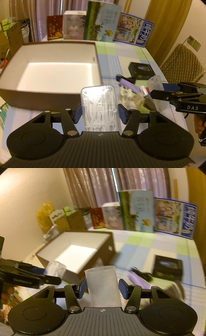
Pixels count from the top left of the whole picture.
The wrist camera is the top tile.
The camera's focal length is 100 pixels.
- real distance the black box at pixel (141,70) to the open brown box at pixel (38,102): 43.0 cm
- which nearer the open brown box at pixel (38,102) vs the quilted chair at pixel (180,64): The open brown box
- the purple tube at pixel (127,84) z-depth: 38.6 cm
- the black box at pixel (141,70) distance from viewpoint: 42.6 cm
- depth to the surface at (43,108): 24.6 cm
- d(the purple tube at pixel (127,84), the surface at (152,60)): 36.7 cm
- range to the surface at (144,22): 53.9 cm
